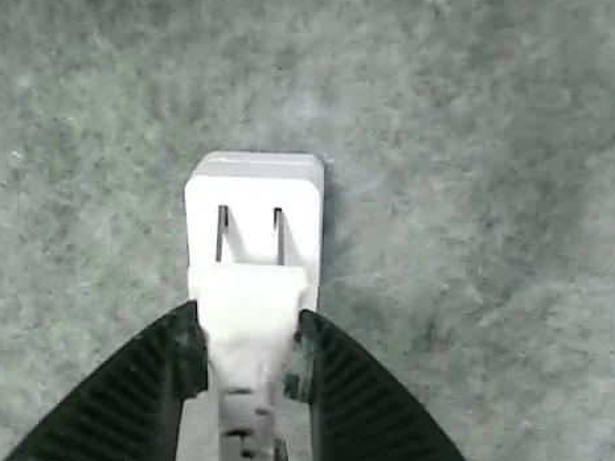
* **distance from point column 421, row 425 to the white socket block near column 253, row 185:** 2.3 in
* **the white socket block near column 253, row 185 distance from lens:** 5.1 in
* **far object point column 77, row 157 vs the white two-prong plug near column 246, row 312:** point column 77, row 157
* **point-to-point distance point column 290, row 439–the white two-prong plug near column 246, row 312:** 3.6 in
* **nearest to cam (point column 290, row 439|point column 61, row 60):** point column 61, row 60
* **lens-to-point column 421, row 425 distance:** 3.8 in
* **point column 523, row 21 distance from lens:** 5.5 in
